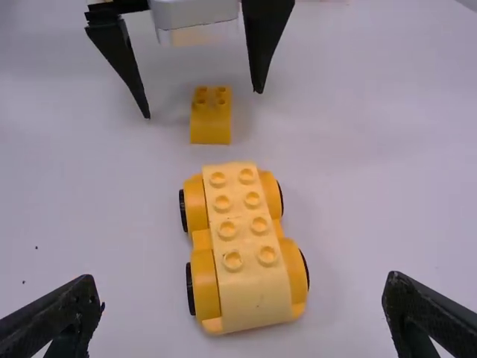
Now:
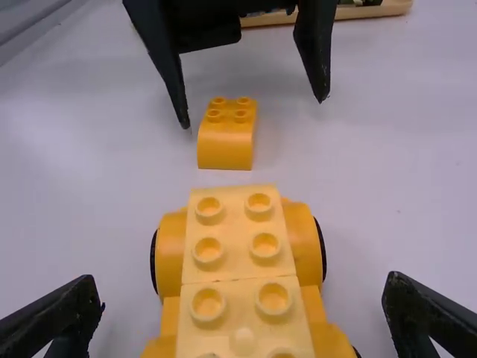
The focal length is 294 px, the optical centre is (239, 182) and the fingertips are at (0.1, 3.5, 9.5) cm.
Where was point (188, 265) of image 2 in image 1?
[211, 210]
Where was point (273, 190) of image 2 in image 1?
[253, 166]
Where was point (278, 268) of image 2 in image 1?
[260, 209]
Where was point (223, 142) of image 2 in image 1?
[210, 124]
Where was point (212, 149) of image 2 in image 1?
[201, 129]
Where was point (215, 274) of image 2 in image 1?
[227, 214]
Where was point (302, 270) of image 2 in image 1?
[271, 210]
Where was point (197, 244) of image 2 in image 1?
[216, 199]
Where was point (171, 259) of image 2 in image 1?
[196, 208]
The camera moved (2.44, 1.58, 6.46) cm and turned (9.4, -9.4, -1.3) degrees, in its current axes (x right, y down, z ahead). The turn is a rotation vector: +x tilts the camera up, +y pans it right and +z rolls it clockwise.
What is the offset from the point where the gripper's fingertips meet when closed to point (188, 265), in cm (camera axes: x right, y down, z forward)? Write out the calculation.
Same point in image 1: (211, 210)
Lens distortion: small
With the camera's turn undone = (211, 210) rotated by (-9.4, 9.4, 1.3) degrees = (258, 260)
Disparity in x = 258 − 188 = 70 px
Pixels from centre = 258 − 239 = 19 px
Depth = (focal length × move right − pixels from centre × move ahead) / disparity = (294 × 2.44 − 19 × 6.46) / 70 = (717.36 − 122.74) / 70 = 594.62 / 70 = 8.5 cm
Right of the camera = (x − centre x) × depth / focal length = (188 − 239) × 8.5 / 294 = -1.5 cm
Down from the camera = (y − centre y) × depth / focal length = (265 − 182) × 8.5 / 294 = 2.4 cm
Offset = (right, down, depth) − fingertips = (-1.5, 2.4, 8.5) − (0.1, 3.5, 9.5) = (-1.6, -1.1, -1.0) cm
Is that point where the fingertips would close? maybe
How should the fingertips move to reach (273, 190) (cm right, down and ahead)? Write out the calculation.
Same point in image 1: (253, 166)
Lens distortion: small
With the camera's turn undone = (253, 166) rotated by (-9.4, 9.4, 1.3) degrees = (302, 216)
Disparity in x = 302 − 273 = 29 px
Pixels from centre = 302 − 239 = 63 px
Depth = (focal length × move right − pixels from centre × move ahead) / disparity = (294 × 2.44 − 63 × 6.46) / 29 = (717.36 − 406.98) / 29 = 310.38 / 29 = 10.7 cm
Right of the camera = (x − centre x) × depth / focal length = (273 − 239) × 10.7 / 294 = 1.2 cm
Down from the camera = (y − centre y) × depth / focal length = (190 − 182) × 10.7 / 294 = 0.3 cm
Offset = (right, down, depth) − fingertips = (1.2, 0.3, 10.7) − (0.1, 3.5, 9.5) = (1.1, -3.2, 1.2) cm
Is that point where the fingertips would close? no
